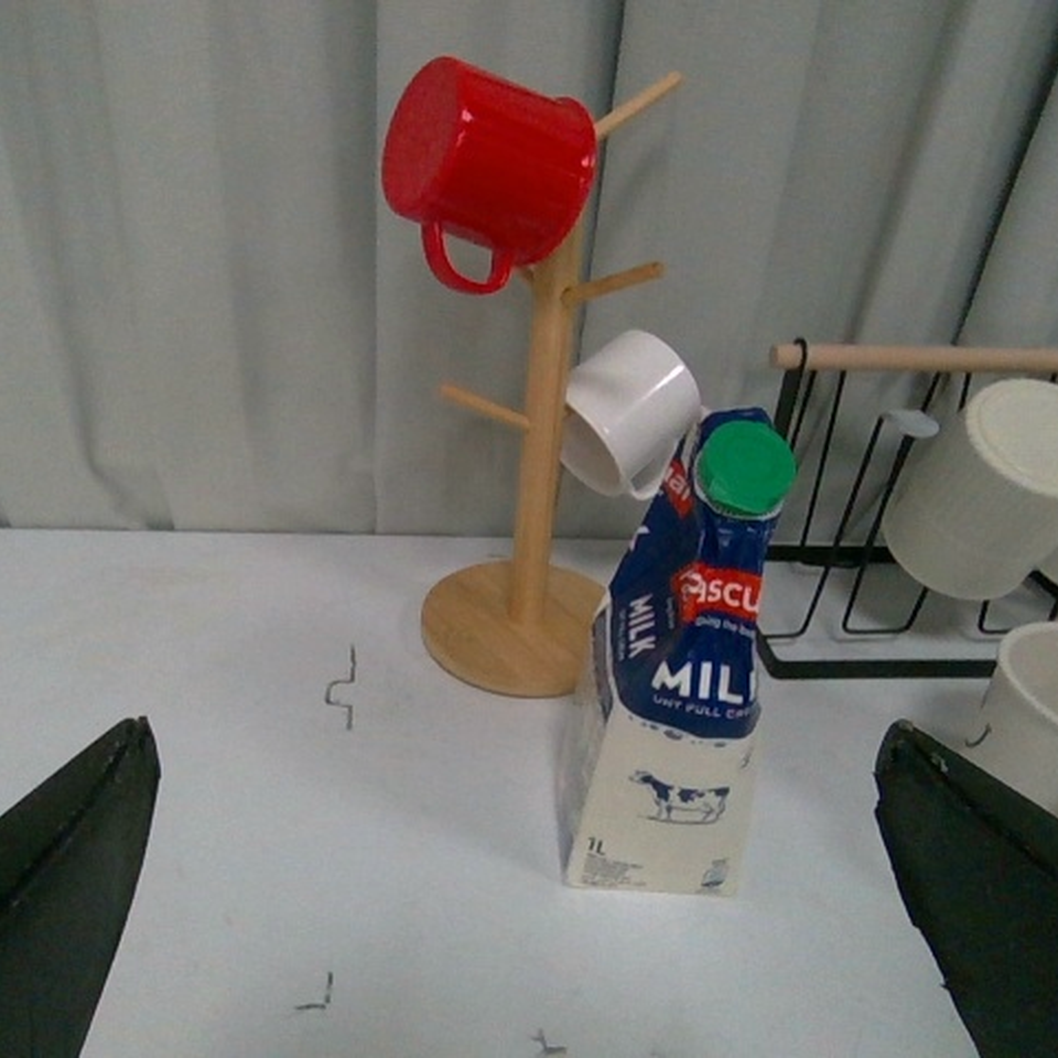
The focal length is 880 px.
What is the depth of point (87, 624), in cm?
54.3
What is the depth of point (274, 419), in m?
0.566
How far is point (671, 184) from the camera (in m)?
0.474
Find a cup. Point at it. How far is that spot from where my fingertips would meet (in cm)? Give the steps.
Where the fingertips would meet: pixel (497, 727), depth: about 10.2 cm
Cup: pixel (633, 395), depth: about 46.4 cm
Forward = object depth - fingertip depth = 46.4 - 10.2 = 36.2 cm
Right of the fingertips: about 10.4 cm
Down from the fingertips: about -9.9 cm
Straight-line distance = sqrt(forward^2 + right^2 + down^2) = sqrt(36.2^2 + 10.4^2 + (-9.9)^2) = 38.9 cm
